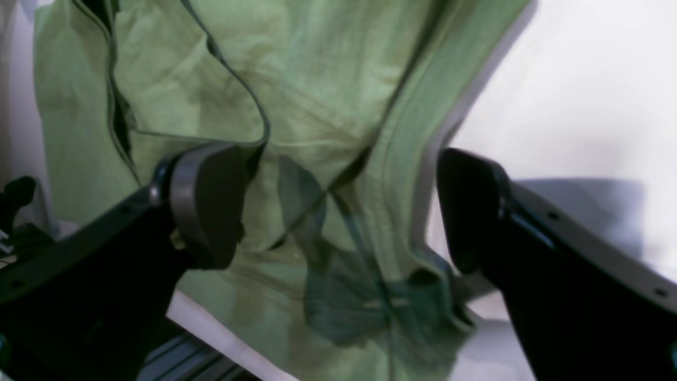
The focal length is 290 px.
depth of point [659, 156]
A) 3.4 centimetres
B) 12.2 centimetres
C) 5.2 centimetres
D) 8.0 centimetres
-> D)
Need to know if point [657, 122] is further from the camera than point [508, 339].
A) No
B) Yes
-> A)
is point [573, 26] closer than 4 centimetres to the camera
A) No
B) Yes
-> A)
Please report the distance between the lens and point [603, 15].
A) 11.7 centimetres
B) 17.6 centimetres
C) 7.7 centimetres
D) 5.1 centimetres
-> C)
Note to self: check how much farther point [517, 360] is from the camera than point [568, 128].
A) 11.6 centimetres
B) 1.2 centimetres
C) 2.5 centimetres
D) 5.4 centimetres
-> C)
What distance is there between point [568, 128] and point [508, 339]?
A) 15.9 centimetres
B) 7.4 centimetres
-> B)
